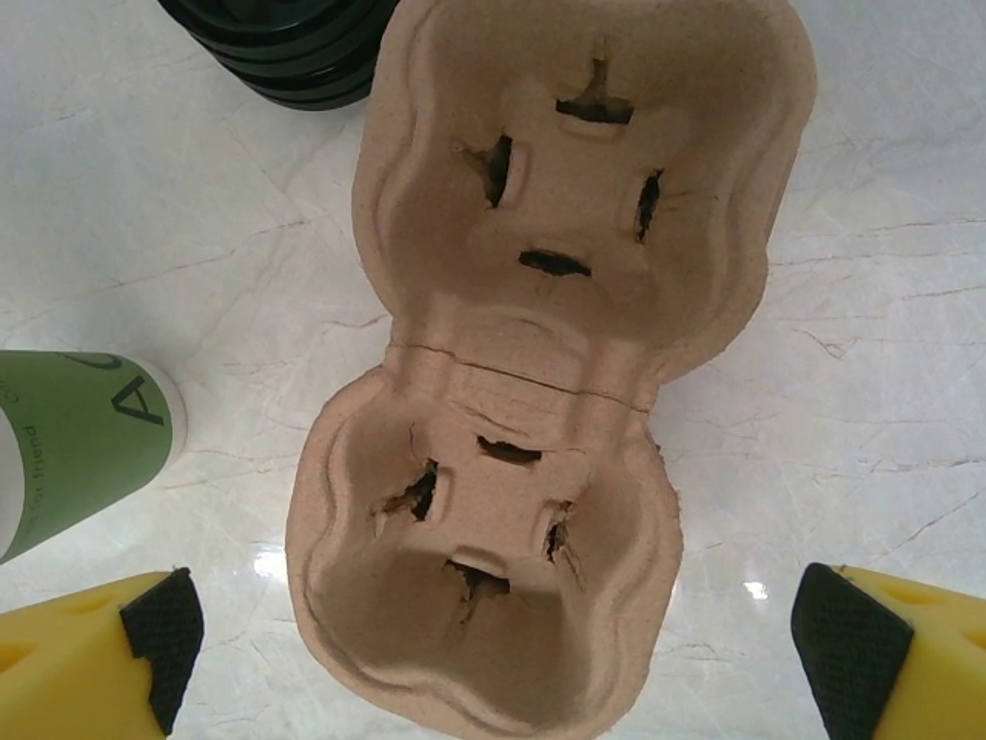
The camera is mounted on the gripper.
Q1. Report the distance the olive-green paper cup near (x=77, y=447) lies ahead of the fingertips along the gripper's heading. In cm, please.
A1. That'd be 11.1cm.

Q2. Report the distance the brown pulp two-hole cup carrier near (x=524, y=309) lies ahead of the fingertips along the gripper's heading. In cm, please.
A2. That'd be 7.9cm.

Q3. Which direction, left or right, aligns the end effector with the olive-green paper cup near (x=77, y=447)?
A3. From what I can see, left.

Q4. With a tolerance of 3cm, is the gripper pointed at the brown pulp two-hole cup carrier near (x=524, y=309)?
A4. Yes.

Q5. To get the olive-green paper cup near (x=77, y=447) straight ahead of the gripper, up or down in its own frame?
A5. Move the gripper down.

